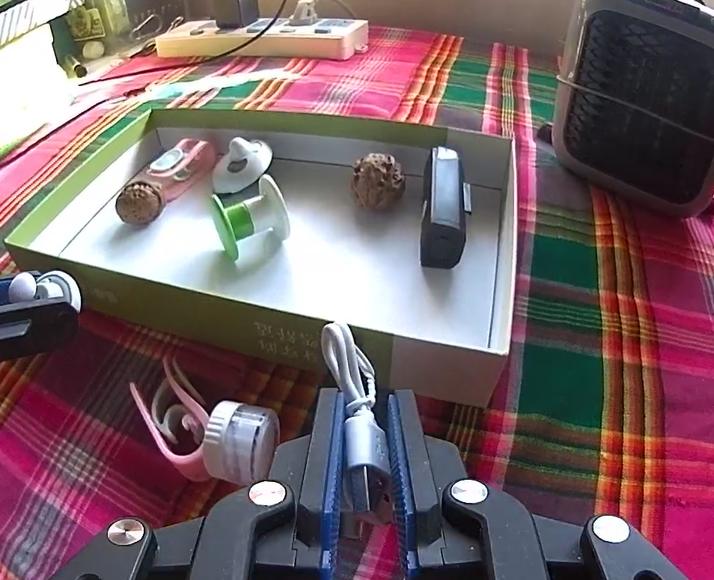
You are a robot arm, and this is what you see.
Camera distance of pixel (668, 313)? 192mm
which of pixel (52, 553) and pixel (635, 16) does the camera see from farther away pixel (635, 16)
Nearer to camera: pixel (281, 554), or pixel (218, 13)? pixel (281, 554)
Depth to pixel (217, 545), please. 64mm
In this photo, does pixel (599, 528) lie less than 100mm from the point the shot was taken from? yes
